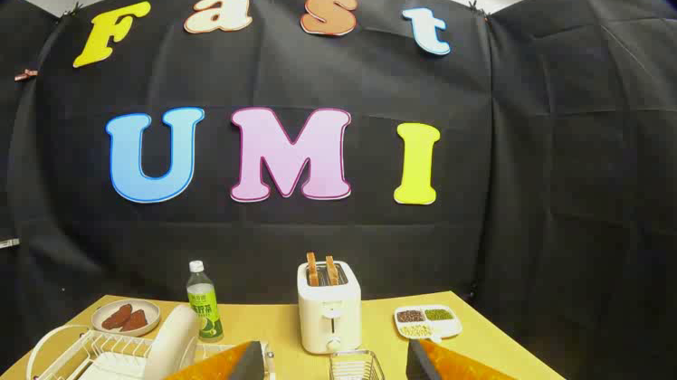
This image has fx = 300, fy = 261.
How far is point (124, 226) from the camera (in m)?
0.73
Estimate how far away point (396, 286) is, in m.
0.97
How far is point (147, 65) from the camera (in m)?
0.65
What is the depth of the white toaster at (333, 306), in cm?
56.6
